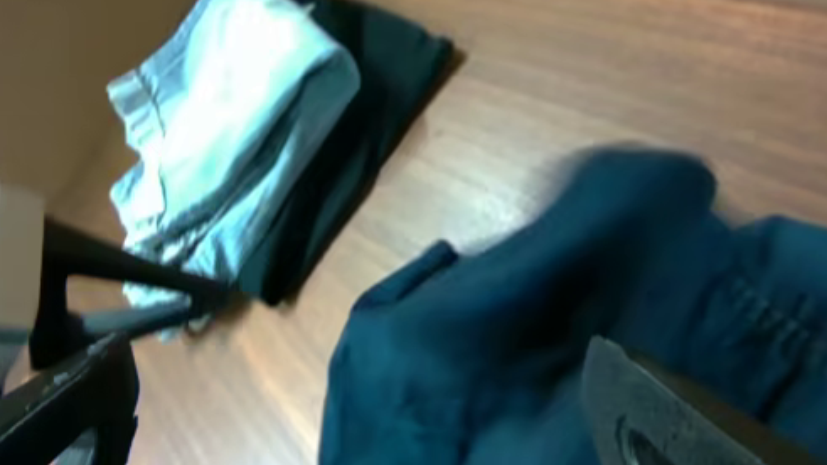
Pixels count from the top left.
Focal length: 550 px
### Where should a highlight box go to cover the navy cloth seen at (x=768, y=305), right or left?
right

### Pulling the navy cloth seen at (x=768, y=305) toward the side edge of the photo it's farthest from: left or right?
left

